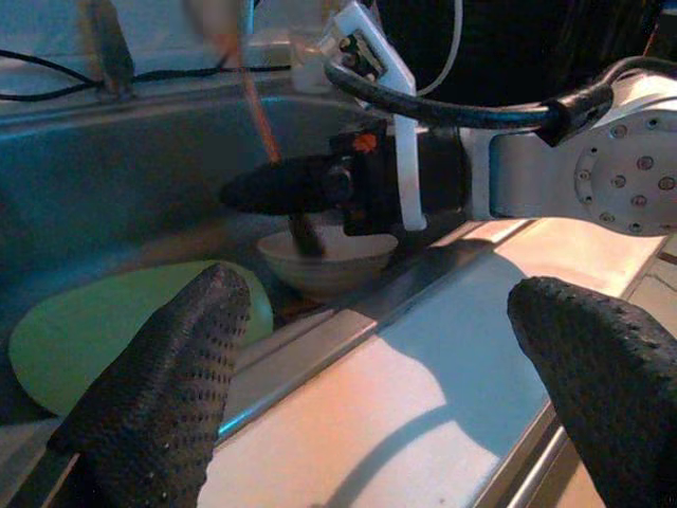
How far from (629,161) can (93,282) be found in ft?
1.52

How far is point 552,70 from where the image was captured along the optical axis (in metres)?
0.46

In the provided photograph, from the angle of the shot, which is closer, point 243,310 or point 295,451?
point 243,310

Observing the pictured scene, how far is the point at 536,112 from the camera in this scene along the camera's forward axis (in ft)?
0.51

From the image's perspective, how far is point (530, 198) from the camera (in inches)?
8.38

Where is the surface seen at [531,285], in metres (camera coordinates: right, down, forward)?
(0.044, 0.007, 0.097)

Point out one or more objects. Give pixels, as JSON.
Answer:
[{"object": "white bowl", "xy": [323, 259]}]

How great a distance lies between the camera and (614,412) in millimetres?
68

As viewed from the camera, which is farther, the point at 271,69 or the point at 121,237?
the point at 271,69

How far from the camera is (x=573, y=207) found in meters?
0.21

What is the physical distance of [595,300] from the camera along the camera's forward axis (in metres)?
0.08

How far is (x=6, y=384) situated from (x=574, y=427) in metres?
0.41

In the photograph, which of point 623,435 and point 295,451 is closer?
point 623,435

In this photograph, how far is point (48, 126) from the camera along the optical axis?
38.2 centimetres

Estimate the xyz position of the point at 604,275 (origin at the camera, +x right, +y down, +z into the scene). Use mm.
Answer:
(159, 12, 251)

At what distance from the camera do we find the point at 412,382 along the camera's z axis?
174 mm

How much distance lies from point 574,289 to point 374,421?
97mm

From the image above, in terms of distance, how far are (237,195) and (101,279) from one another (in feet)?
0.93
